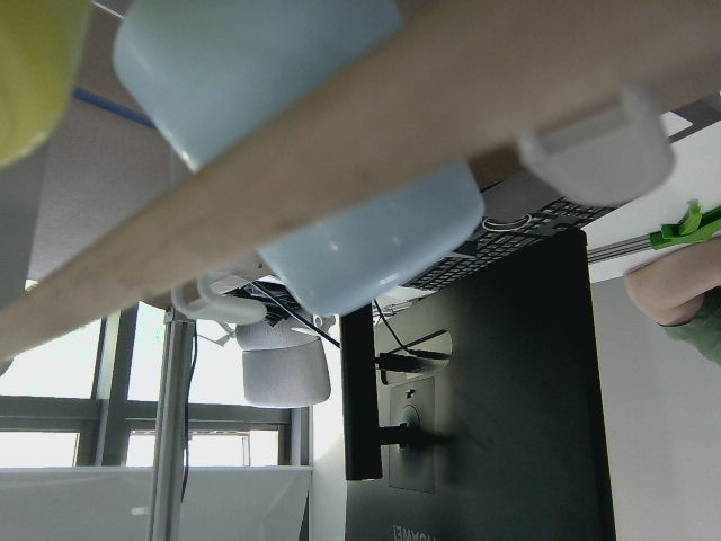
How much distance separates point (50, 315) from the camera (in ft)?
0.348

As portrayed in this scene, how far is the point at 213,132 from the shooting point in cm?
11.6

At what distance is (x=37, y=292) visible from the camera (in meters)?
0.106

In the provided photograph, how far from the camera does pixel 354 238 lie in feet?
0.385

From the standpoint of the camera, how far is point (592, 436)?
0.376 meters

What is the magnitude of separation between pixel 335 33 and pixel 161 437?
0.659 meters

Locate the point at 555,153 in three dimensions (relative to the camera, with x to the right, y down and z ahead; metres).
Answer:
(0.031, -0.019, 0.084)

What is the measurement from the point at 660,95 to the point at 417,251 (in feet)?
0.929

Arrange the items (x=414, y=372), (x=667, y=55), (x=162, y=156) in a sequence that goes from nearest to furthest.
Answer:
1. (x=667, y=55)
2. (x=162, y=156)
3. (x=414, y=372)

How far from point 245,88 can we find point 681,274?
3.103 feet

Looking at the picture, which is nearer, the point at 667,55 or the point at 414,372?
the point at 667,55

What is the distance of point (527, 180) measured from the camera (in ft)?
1.611

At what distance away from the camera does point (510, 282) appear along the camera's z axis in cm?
48.5

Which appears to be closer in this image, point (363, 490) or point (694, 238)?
point (363, 490)

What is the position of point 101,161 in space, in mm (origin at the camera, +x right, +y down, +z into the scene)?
(-187, -77, 375)

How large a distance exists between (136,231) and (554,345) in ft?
1.313

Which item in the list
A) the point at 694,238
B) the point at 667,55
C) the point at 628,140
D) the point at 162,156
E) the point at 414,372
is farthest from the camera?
the point at 694,238

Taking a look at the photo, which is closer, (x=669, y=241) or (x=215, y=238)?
(x=215, y=238)

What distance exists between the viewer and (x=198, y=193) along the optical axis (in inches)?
2.56

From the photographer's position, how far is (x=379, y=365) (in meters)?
0.690

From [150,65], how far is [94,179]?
32.4 cm

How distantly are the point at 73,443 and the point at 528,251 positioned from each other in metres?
1.958

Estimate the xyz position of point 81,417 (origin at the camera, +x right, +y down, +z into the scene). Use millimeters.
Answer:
(-1014, 539, 1882)
